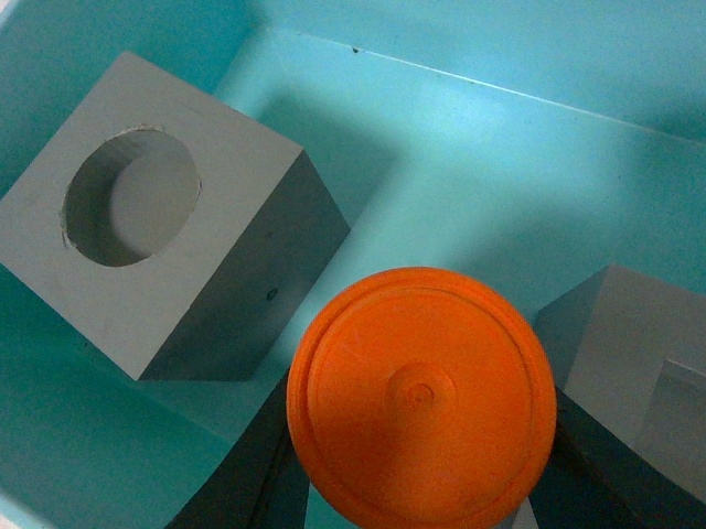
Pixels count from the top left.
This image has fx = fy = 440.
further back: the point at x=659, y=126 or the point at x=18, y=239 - The point at x=659, y=126
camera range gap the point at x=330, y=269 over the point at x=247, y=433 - 14.4 cm
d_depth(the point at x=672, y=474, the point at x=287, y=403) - 4.1 cm
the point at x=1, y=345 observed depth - 18.8 cm
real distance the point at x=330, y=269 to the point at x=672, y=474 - 15.0 cm
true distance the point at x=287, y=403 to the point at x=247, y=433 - 0.8 cm
